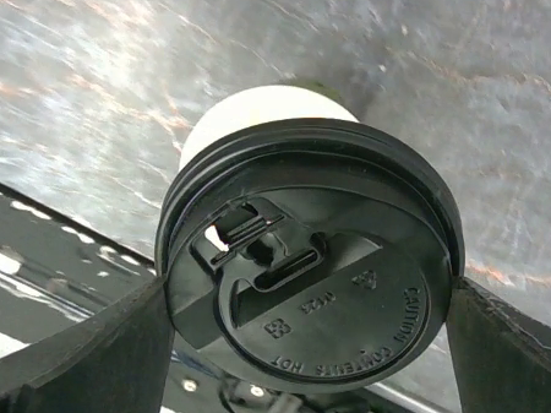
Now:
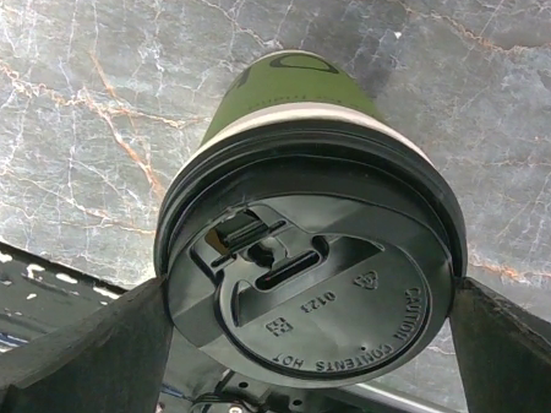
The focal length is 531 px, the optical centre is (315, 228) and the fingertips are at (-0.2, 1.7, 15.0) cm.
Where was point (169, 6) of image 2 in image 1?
[216, 48]
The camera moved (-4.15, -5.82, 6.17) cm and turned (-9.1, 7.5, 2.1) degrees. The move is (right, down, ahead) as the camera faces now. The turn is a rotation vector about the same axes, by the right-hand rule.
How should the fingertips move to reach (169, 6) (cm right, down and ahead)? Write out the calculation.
Same point in image 1: (216, 48)
Lens distortion: small
Without the rotation = (216, 48) rotated by (9.1, -7.5, -2.1) degrees = (123, -56)
Parallax in y = -56 - 6 = -62 px
Pixels from centre = -56 - 228 = -284 px
Depth = (focal length * move down - pixels from centre * move ahead) / parallax = (531 * (-5.82) - (-284) * 6.17) / (-62) = (-3090.42 - (-1752.28)) / (-62) = -1338.14 / (-62) = 21.6 cm
Right of the camera = (x - centre x) * depth / focal length = (169 - 315) * 21.6 / 531 = -5.9 cm
Down from the camera = (y - centre y) * depth / focal length = (6 - 228) * 21.6 / 531 = -9.0 cm
From the fingertips = (right, down, depth) - fingertips = (-5.9, -9.0, 21.6) - (-0.2, 1.7, 15.0) = (-5.7, -10.7, 6.6) cm
Between the fingers? no
